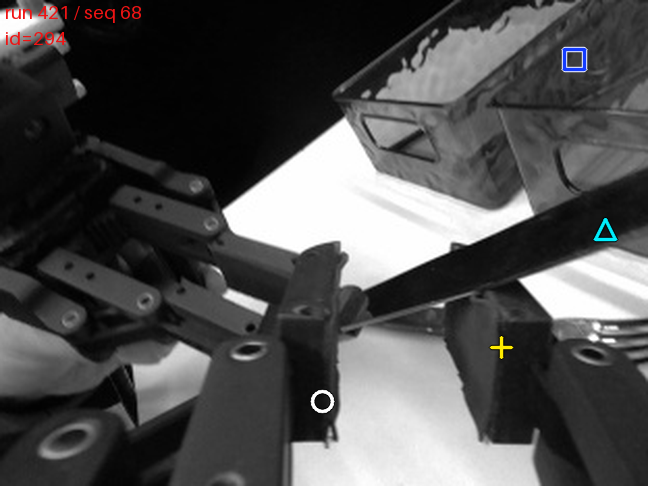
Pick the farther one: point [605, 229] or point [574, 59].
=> Point [574, 59] is further away.
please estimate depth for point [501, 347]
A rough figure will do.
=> Close to 67 millimeters.
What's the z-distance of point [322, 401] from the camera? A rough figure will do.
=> The camera is 78 millimeters from point [322, 401].
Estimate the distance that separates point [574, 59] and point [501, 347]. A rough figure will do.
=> Around 237 millimeters.
